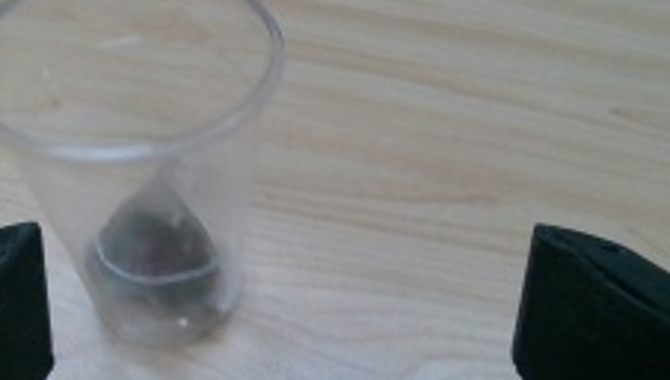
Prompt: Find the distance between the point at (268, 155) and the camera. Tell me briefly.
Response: 0.252 m from the camera.

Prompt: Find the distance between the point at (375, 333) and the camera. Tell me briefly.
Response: 0.204 m from the camera.

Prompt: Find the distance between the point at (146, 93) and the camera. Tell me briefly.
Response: 0.177 m from the camera.

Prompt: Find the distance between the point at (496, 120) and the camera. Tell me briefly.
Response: 0.278 m from the camera.

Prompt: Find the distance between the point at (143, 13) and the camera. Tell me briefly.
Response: 0.167 m from the camera.

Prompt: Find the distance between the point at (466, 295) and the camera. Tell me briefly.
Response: 0.218 m from the camera.

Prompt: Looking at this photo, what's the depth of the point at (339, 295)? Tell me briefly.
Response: Its depth is about 0.212 m.

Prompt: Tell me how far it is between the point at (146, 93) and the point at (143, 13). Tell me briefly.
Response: Somewhere around 0.022 m.

